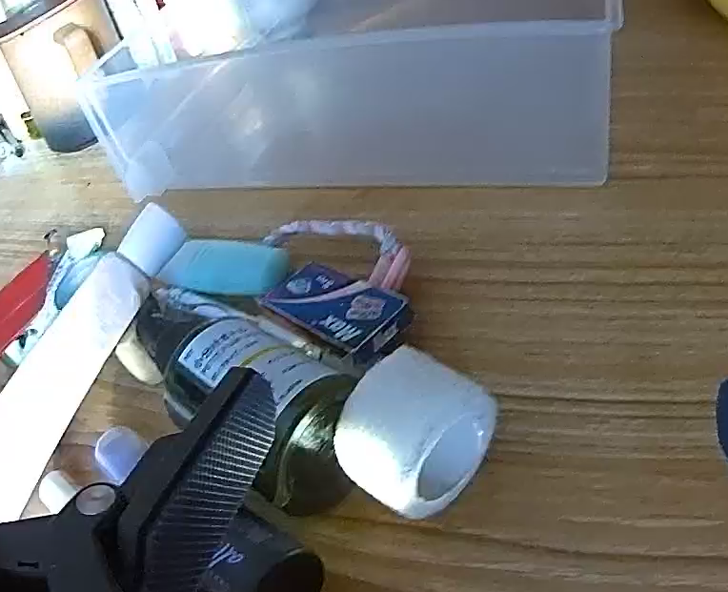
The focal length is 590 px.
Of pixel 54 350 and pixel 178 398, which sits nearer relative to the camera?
pixel 178 398

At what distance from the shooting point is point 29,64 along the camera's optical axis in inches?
13.32

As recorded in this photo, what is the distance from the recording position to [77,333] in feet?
0.663

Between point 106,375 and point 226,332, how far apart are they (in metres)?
0.096

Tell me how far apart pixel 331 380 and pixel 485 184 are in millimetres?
128

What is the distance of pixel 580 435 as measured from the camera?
0.155 metres

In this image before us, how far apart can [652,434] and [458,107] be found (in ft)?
0.444

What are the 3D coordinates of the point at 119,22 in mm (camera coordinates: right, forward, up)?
(-200, 394, 199)

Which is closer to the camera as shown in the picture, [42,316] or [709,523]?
[709,523]

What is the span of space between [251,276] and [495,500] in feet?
0.387

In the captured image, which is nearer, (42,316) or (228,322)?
(228,322)

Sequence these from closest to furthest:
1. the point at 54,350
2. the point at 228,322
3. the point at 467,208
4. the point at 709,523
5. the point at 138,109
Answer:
the point at 709,523
the point at 228,322
the point at 54,350
the point at 467,208
the point at 138,109

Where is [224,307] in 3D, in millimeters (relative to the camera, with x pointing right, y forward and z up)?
(-48, 198, -5)

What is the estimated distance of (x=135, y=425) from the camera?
206 millimetres

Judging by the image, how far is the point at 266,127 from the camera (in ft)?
0.821

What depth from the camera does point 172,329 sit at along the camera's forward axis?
0.189 m

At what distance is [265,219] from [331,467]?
0.481 feet

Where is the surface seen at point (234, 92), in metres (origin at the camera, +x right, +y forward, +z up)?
(-0.058, 0.239, 0.084)

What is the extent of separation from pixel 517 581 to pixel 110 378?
0.174 metres

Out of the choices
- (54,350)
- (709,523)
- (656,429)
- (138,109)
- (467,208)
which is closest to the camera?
(709,523)

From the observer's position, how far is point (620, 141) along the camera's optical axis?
23.4 cm

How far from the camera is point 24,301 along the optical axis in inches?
8.70

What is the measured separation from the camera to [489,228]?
22.2 centimetres
